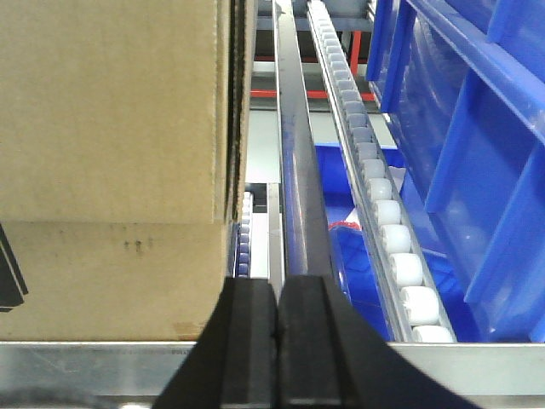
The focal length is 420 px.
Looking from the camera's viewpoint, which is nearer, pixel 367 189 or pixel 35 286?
pixel 35 286

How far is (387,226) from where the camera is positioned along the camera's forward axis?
0.398 m

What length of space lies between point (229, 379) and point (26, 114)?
0.459ft

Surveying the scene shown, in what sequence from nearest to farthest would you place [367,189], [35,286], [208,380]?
[208,380] < [35,286] < [367,189]

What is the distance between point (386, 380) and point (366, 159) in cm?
41.9

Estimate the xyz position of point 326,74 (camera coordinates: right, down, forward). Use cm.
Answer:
(8.5, -18.1, 66.3)

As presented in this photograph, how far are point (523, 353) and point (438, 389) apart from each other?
10.00 inches

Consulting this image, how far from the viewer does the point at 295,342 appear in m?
0.083

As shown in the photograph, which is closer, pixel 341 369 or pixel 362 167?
pixel 341 369

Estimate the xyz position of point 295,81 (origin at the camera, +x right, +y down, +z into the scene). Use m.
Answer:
(0.033, -0.152, 0.592)

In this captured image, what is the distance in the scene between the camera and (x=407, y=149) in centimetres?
47.2

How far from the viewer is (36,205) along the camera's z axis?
0.624ft

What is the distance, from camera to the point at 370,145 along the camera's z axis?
493mm

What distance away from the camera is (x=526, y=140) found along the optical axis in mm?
250

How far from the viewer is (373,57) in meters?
0.629

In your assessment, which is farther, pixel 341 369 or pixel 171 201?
pixel 171 201

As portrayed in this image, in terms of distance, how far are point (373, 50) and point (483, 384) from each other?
483 millimetres

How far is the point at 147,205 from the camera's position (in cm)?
19.1

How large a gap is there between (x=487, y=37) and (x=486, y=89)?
4.1 centimetres

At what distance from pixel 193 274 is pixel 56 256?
0.233ft

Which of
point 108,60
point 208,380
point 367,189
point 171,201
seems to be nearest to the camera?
point 208,380

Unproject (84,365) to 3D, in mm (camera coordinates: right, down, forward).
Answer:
(-114, 107, 259)

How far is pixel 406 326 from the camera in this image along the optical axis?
322 mm
